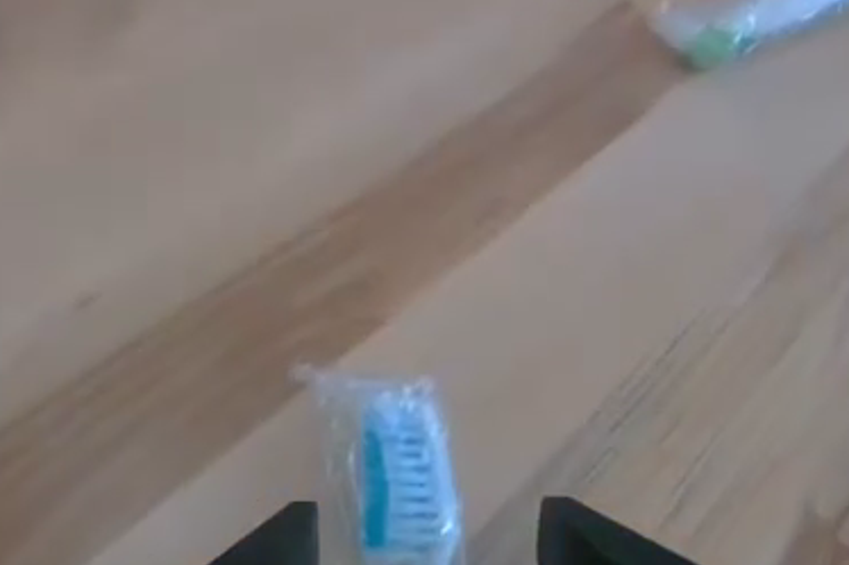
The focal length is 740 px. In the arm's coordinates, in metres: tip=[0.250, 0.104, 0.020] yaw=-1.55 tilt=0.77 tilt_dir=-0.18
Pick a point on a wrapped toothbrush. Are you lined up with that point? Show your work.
Wrapped toothbrush: pixel (400, 486)
Spot straight below the gripper: (400, 550)
Error right in the picture ≈ -0.001 m
Error up in the picture ≈ 0.011 m
Picture right, in the arm's axes = (cos(yaw), sin(yaw)) = (cos(-1.55), sin(-1.55)) = (0.021, -1.000)
Picture up, in the arm's axes = (-sin(yaw), cos(yaw)) = (1.000, 0.021)
Move = error right × picture right + error up × picture up = -0.001 × (0.021, -1.000) + 0.011 × (1.000, 0.021) = (0.011, 0.001) m
Target = tip + move = (0.250, 0.104) + (0.011, 0.001) = (0.261, 0.105) m
Distance to move = √(0.011² + 0.001²) = 0.011 m
Lined up (within 0.02 m)? 0.011 < 0.02, so yes
